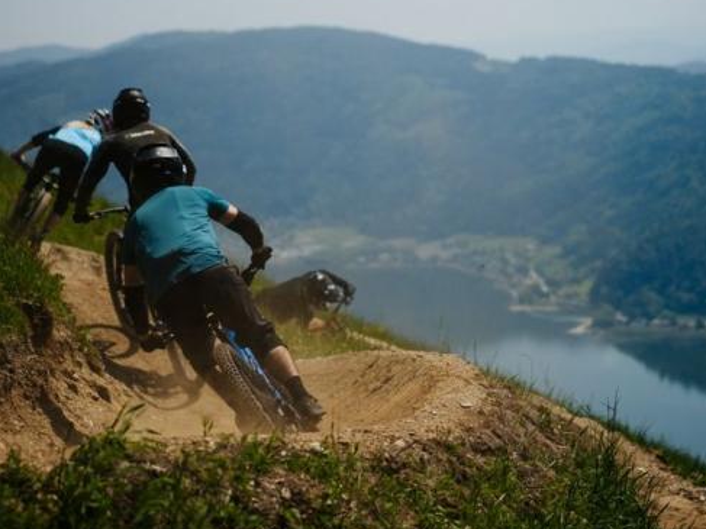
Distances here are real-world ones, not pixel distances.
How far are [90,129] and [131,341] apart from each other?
8.58ft

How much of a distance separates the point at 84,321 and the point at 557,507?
6198 millimetres

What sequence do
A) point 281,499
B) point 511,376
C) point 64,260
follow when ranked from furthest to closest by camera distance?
point 64,260, point 511,376, point 281,499

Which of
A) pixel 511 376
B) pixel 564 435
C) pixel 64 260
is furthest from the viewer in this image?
pixel 64 260

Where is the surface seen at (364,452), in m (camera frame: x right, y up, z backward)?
(0.09, -1.28, -6.02)

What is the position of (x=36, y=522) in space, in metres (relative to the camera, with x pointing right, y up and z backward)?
(-1.54, -1.26, -4.47)

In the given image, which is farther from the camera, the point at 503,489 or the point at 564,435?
the point at 564,435

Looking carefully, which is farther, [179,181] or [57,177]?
[57,177]

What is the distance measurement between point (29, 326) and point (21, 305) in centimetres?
22

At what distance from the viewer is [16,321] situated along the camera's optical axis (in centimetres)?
760

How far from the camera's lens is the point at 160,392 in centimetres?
923

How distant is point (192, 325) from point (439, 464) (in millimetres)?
2233

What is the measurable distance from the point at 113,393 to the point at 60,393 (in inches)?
34.8

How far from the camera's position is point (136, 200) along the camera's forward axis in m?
7.94

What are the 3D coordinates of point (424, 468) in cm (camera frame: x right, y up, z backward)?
(51, -143, -614)

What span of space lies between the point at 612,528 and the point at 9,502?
413cm

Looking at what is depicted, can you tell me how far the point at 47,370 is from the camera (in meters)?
7.65

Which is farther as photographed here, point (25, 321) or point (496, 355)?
point (496, 355)

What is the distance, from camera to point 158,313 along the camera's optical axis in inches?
284

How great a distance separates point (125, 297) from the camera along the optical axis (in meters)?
8.01

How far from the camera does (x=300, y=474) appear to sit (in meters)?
5.49

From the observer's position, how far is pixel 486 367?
9.35 meters

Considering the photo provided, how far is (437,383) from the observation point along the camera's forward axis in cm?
829
